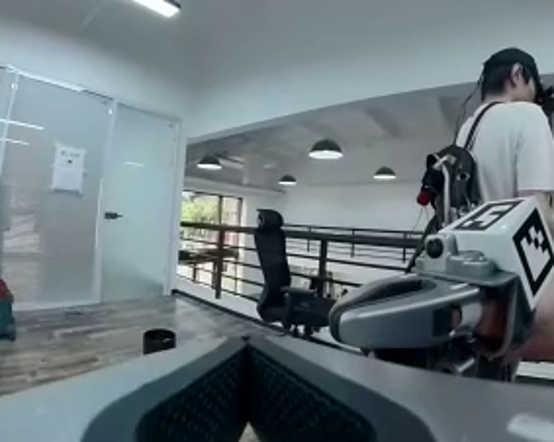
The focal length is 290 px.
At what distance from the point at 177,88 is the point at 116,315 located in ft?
9.690

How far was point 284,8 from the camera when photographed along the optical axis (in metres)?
2.815

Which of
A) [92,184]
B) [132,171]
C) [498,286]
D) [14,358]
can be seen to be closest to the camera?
[498,286]

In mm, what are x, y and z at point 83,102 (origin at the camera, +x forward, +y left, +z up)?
(2635, 2089, 1282)

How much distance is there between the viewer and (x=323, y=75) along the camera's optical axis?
2.514m

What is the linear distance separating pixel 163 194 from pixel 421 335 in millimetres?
3786

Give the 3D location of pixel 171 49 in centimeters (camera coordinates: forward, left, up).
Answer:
(344.8, 139.6, 233.3)

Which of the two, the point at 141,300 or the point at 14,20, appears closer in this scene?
the point at 14,20

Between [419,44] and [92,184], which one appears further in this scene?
[92,184]

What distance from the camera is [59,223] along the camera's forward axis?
2570mm

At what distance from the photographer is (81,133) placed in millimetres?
2662

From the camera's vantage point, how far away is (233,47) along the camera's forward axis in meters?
3.281

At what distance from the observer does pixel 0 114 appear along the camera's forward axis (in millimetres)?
1970

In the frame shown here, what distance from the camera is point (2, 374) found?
4.184ft

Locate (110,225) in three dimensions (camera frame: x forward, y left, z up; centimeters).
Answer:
(304.8, 189.0, -7.9)

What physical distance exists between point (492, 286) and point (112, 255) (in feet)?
11.705

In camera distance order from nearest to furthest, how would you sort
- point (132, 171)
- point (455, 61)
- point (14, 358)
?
1. point (14, 358)
2. point (455, 61)
3. point (132, 171)

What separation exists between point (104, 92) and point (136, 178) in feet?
3.568

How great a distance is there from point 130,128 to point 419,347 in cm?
367.3

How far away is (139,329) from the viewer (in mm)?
2469

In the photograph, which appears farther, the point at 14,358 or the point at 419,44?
the point at 419,44

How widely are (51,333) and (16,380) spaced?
79.2 centimetres

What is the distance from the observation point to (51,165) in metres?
2.444
